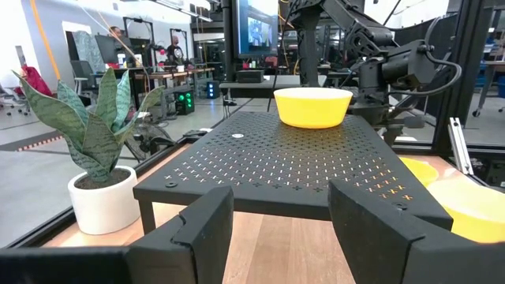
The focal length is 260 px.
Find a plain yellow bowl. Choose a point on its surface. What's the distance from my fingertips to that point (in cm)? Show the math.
Where the fingertips would meet: pixel (278, 189), depth ≈ 11.0 cm
Plain yellow bowl: pixel (311, 106), depth ≈ 37.4 cm
Forward = object depth - fingertip depth = 37.4 - 11.0 = 26.4 cm
Right of the fingertips ≈ 7.3 cm
Down from the fingertips ≈ -7.4 cm
Distance = sqrt(forward^2 + right^2 + down^2) = sqrt(26.4^2 + 7.3^2 + (-7.4)^2) = 28.4 cm
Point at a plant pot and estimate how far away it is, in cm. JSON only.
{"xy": [106, 206], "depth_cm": 37.1}
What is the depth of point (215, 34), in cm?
451.9
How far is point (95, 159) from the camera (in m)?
0.372
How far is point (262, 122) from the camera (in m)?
0.425
